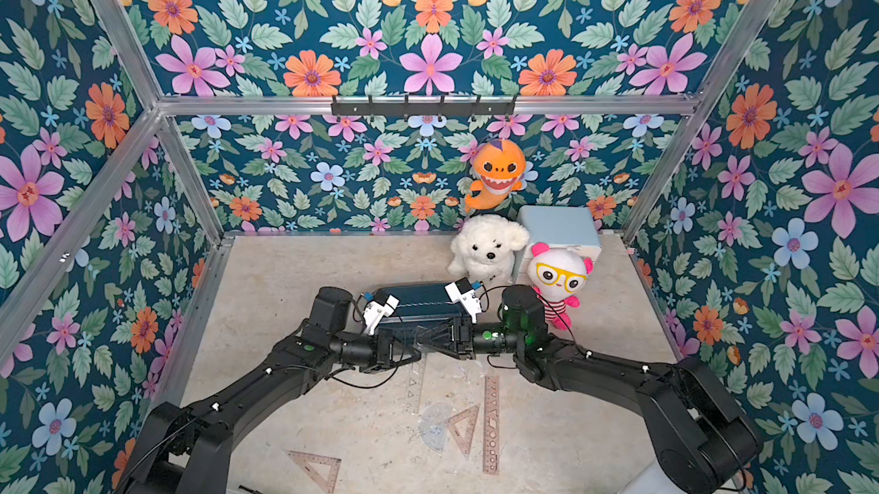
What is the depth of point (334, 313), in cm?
69.0
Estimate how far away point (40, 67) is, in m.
0.676
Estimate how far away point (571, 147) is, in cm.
106.3
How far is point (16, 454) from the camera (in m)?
0.640
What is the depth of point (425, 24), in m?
0.839
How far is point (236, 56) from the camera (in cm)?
88.4
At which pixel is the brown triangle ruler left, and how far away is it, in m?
(304, 460), 0.840 m
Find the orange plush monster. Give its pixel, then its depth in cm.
(500, 165), 98.7 cm
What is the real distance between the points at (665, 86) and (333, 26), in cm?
71.6
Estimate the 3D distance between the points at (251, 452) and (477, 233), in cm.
65.3
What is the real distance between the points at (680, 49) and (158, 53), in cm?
106.1
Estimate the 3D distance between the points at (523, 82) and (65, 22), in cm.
85.8
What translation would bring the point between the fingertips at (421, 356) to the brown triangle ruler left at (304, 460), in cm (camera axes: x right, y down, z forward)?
-22.6, 21.1, 4.8
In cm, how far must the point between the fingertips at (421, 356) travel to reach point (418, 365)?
1.7
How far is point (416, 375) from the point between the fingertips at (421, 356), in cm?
3.5
